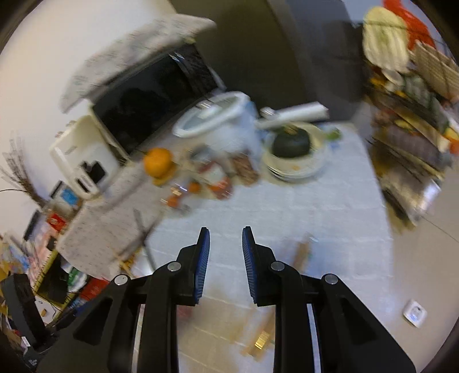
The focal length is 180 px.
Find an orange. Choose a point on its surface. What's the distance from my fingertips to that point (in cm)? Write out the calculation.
Where the fingertips would meet: pixel (227, 238), depth: about 12.9 cm
Orange: pixel (158, 158), depth: about 41.0 cm
Forward = object depth - fingertip depth = 41.0 - 12.9 = 28.1 cm
Right of the fingertips: about -16.9 cm
Down from the fingertips: about -11.4 cm
Distance = sqrt(forward^2 + right^2 + down^2) = sqrt(28.1^2 + (-16.9)^2 + (-11.4)^2) = 34.7 cm
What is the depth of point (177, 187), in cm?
46.9
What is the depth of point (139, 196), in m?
0.66
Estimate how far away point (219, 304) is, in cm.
28.9
